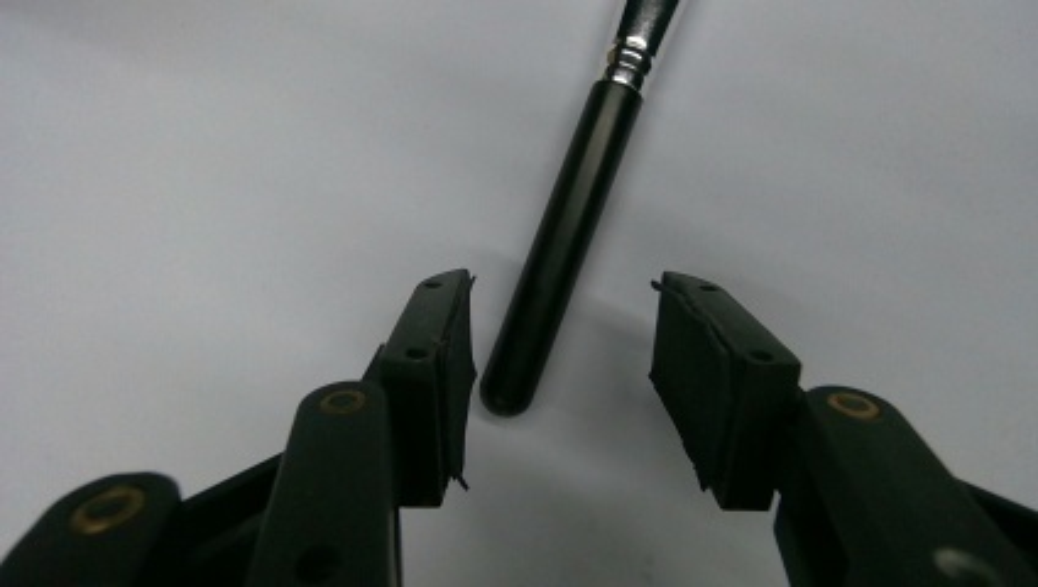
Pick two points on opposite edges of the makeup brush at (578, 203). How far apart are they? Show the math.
Physical size ≈ 1.1 cm
Edge pixels: (553, 194), (601, 212)
Apparent size = √((601 - 553)² + (212 - 194)²) = 51 px
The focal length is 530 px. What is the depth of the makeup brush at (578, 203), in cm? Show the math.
Depth = focal length · physical size / apparent size = 530 · 1.1 / 51 = 11.4 cm
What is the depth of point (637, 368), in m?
0.119
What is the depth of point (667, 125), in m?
0.124
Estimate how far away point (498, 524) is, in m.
0.118
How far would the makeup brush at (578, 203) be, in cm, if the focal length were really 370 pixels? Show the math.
Depth = focal length · physical size / apparent size = 370 · 1.1 / 51 = 8.0 cm
